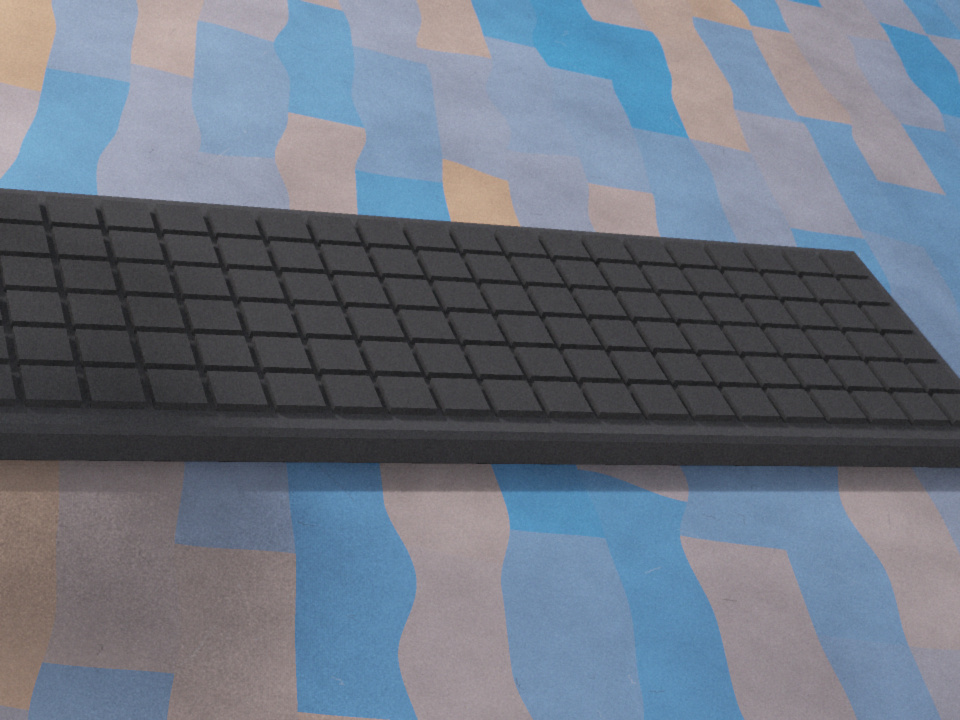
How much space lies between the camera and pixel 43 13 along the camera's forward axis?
28.26 inches

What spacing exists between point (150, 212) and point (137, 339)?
0.08m

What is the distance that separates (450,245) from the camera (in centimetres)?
62.6

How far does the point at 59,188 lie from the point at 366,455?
0.560 feet

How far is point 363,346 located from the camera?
0.56 m

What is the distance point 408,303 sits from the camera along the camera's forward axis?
586mm

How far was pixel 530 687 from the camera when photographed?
0.47 m

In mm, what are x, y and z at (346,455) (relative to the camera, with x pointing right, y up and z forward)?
(-42, -30, 528)

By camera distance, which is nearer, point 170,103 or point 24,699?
point 24,699

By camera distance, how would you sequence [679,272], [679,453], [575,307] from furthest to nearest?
[679,272] → [575,307] → [679,453]

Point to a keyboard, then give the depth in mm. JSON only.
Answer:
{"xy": [445, 344], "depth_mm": 572}

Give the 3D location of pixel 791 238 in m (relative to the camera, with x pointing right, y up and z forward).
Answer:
(0.140, 0.055, 0.751)

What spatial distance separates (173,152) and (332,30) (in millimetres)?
159

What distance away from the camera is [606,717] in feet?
1.56

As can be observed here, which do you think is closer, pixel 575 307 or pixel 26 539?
pixel 26 539

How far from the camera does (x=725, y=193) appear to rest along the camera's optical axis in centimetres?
76.8

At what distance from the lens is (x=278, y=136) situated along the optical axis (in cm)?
69.0

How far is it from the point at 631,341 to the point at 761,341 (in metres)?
0.06
